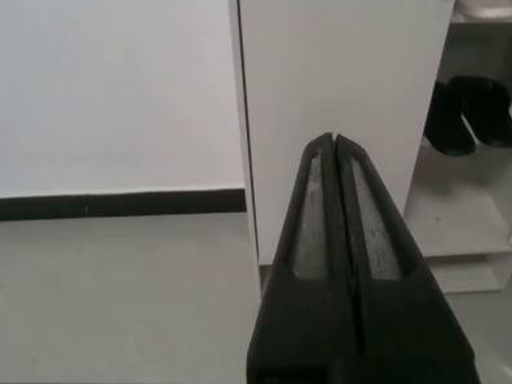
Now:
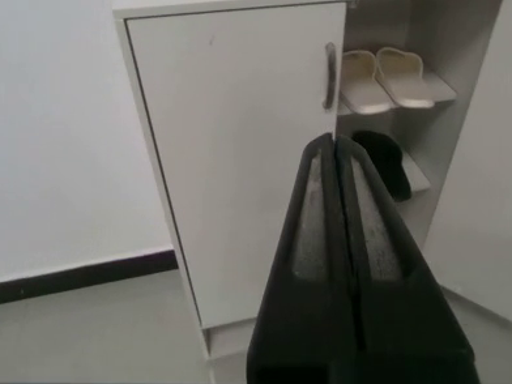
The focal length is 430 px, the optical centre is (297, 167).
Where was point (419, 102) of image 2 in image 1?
out of view
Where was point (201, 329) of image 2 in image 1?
[258, 266]
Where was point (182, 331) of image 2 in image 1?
[236, 273]
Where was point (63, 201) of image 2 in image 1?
[135, 115]
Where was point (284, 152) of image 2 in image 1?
[385, 43]
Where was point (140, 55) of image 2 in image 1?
out of view
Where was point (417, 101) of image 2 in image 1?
out of view
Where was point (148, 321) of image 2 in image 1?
[202, 258]
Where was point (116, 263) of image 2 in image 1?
[179, 194]
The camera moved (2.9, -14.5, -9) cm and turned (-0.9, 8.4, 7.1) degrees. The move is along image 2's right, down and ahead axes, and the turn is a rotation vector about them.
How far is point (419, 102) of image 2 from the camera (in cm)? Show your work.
In image 1: out of view, so can't triangulate
Depth by eye: about 68.7 cm
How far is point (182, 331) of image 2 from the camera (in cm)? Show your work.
In image 1: (236, 273)
Lens distortion: small
Without the rotation = (236, 273) rotated by (0.9, -8.4, -7.1) degrees = (184, 280)
Parallax in y = 280 - 331 = -51 px
Pixels from centre = 280 - 167 = 113 px
Depth = (focal length * move down - pixels from centre * move ahead) / parallax = (430 * (-14.5) - 113 * (-9)) / (-51) = (-6235 - (-1017)) / (-51) = -5218 / (-51) = 102.3 cm
